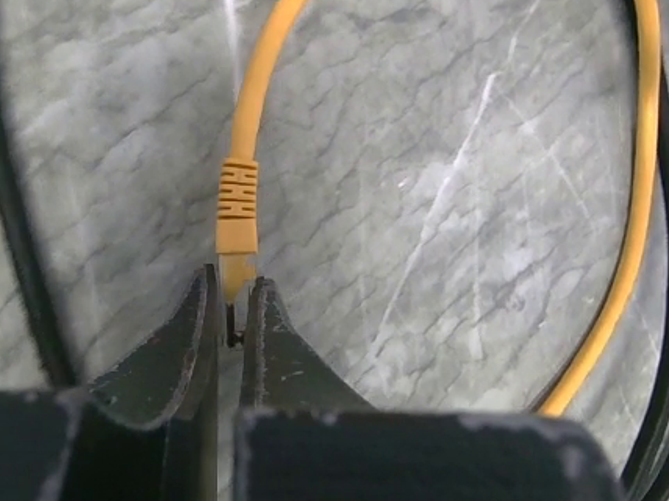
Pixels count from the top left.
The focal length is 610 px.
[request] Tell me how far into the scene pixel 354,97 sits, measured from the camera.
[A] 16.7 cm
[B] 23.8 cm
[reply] [A] 16.7 cm
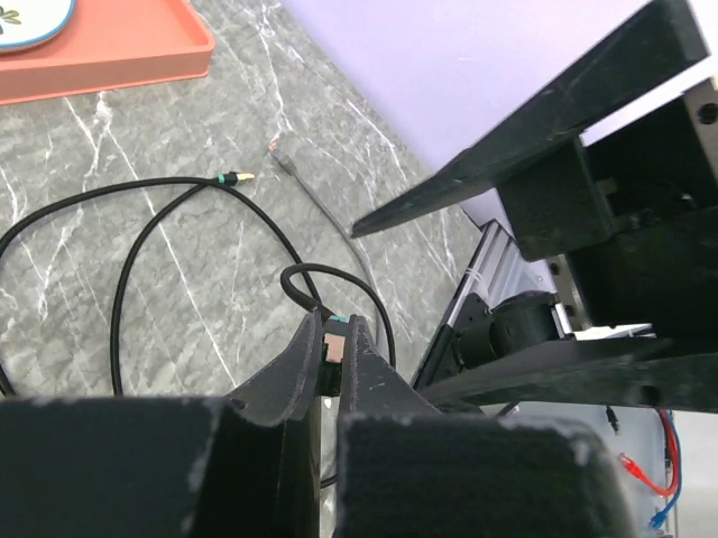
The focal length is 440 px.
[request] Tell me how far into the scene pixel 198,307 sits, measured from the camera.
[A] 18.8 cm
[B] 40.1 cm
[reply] [B] 40.1 cm
